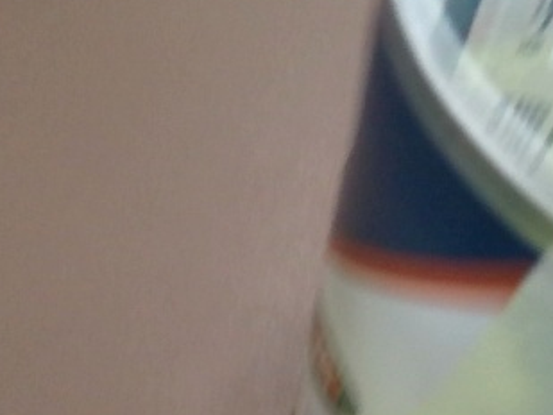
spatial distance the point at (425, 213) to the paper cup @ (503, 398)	1.4 inches
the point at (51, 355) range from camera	9.9 inches
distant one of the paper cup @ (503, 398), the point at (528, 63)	the point at (528, 63)
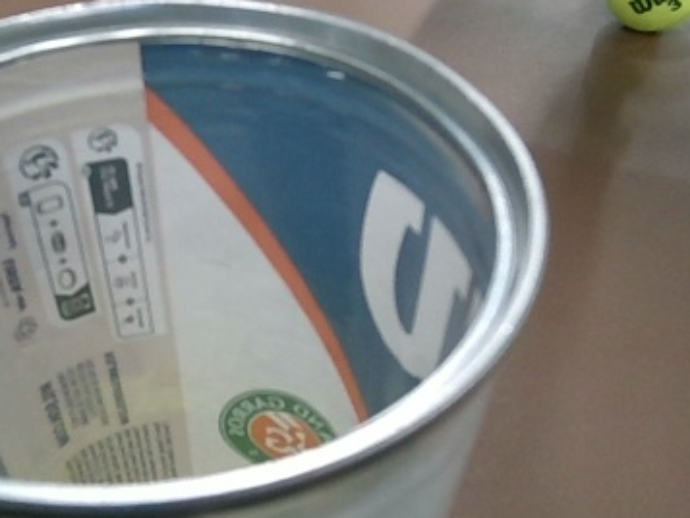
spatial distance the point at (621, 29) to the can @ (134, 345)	19.1 inches
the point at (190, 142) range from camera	5.5 inches
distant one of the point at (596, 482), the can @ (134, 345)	the point at (596, 482)
